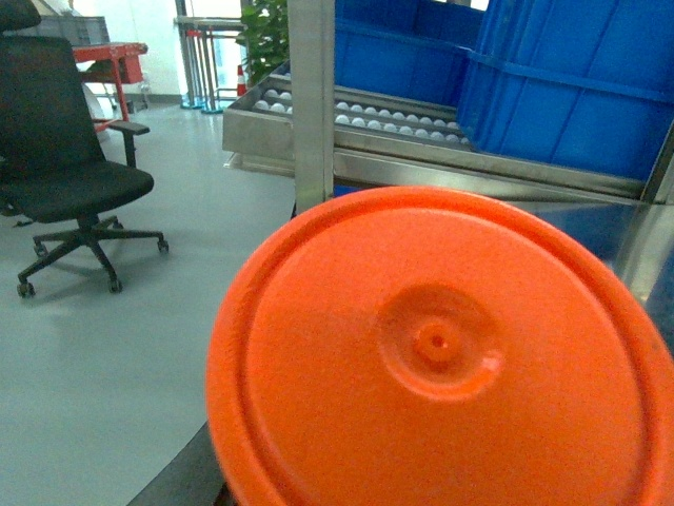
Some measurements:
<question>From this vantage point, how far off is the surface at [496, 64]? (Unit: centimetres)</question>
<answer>76.6 centimetres or so.</answer>
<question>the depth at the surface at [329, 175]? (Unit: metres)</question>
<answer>Depth: 0.727 metres.</answer>
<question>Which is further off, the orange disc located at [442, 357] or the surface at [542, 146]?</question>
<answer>The surface at [542, 146], it's more distant.</answer>
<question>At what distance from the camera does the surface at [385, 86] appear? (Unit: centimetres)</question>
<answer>Roughly 118.3 centimetres.</answer>
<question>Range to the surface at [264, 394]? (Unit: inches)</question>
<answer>The depth is 3.0 inches.</answer>
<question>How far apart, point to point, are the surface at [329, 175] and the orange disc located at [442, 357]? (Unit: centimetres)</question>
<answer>Best guess: 67.3 centimetres.</answer>
